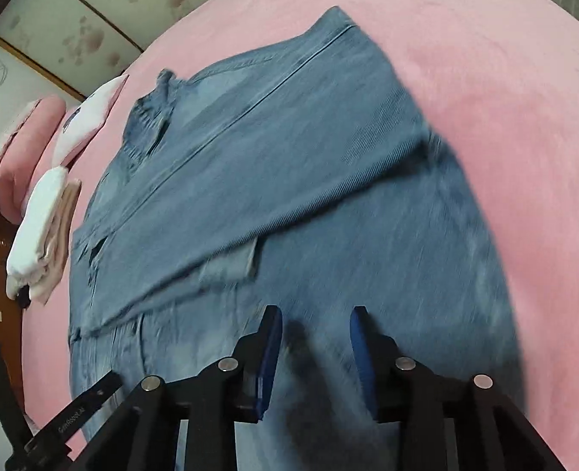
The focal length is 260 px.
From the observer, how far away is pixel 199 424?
0.057 meters

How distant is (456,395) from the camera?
60mm

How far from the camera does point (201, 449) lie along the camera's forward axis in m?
0.048

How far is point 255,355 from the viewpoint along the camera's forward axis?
9.3 centimetres

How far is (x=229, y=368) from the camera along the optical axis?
3.27 inches

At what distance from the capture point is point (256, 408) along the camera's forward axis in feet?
0.229

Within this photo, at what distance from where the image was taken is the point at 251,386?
0.078m
